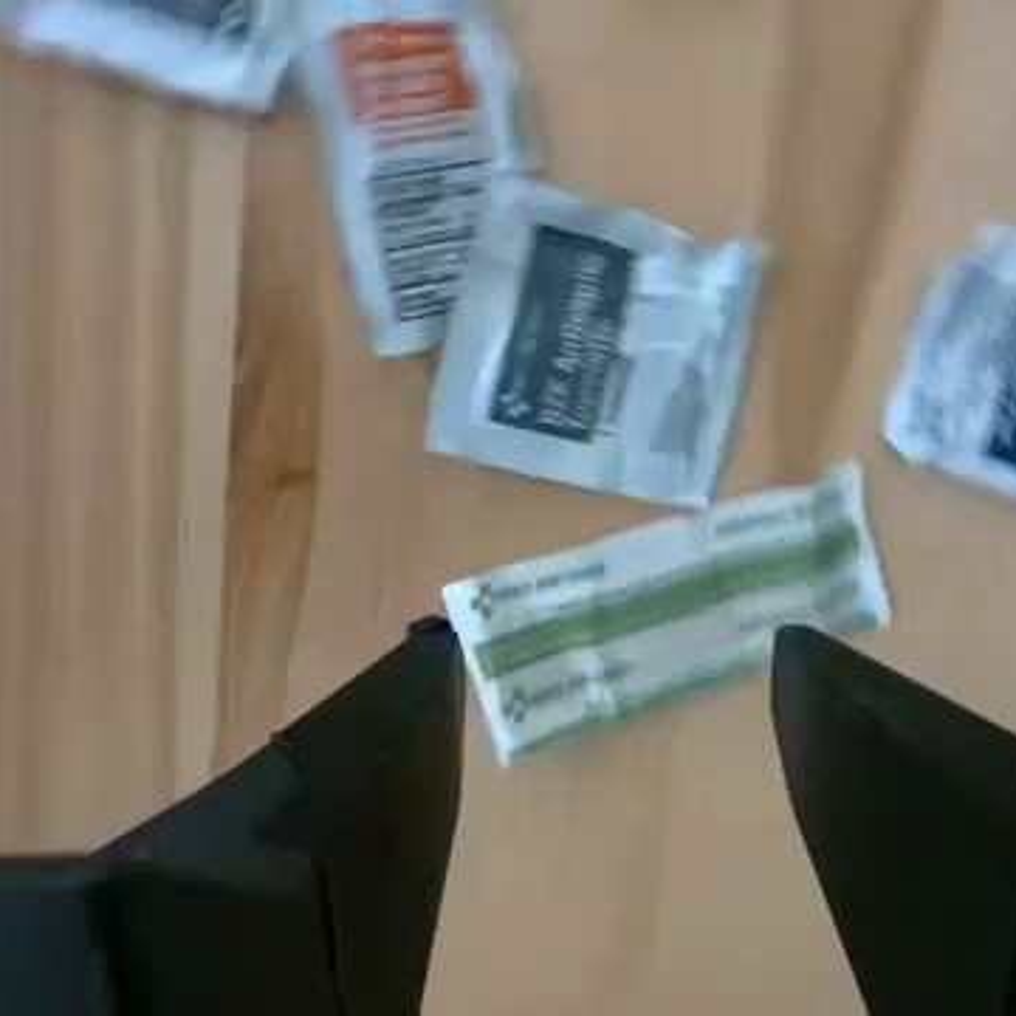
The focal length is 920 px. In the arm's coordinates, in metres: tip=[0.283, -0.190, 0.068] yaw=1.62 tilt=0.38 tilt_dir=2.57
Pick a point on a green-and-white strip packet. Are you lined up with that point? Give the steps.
Green-and-white strip packet: pixel (664, 611)
Where the gripper would land: (523, 604)
Gap right in the image ≈ 0.027 m
Gap up in the image ≈ -0.001 m
Image right, in the arm's axes = (cos(yaw), sin(yaw)) = (cos(1.62), sin(1.62)) = (-0.049, 0.999)
Image up, in the arm's axes = (-sin(yaw), cos(yaw)) = (-0.999, -0.049)
Move = gap right × image right + gap up × image up = 0.027 × (-0.049, 0.999) + (-0.001) × (-0.999, -0.049) = (0.000, 0.027) m
Goal = tip + move = (0.283, -0.190) + (0.000, 0.027) = (0.283, -0.163) m
Distance to move = √(0.000² + 0.027²) = 0.027 m
Lined up (within 0.02 m)? 0.027 ≥ 0.02, so no
